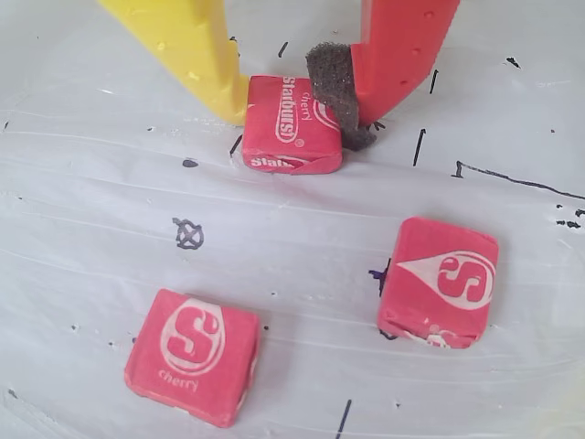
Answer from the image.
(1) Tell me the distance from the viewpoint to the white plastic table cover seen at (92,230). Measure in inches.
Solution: 3.9 inches from the camera.
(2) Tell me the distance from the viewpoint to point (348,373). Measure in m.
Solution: It's 0.081 meters away.
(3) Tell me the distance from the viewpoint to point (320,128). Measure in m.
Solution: It's about 0.093 meters away.
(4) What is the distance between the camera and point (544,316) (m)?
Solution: Maybe 0.084 meters.
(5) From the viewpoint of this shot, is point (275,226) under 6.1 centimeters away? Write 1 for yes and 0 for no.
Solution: 0
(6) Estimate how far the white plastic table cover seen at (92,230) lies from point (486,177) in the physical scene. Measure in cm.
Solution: That's roughly 17.5 centimeters.
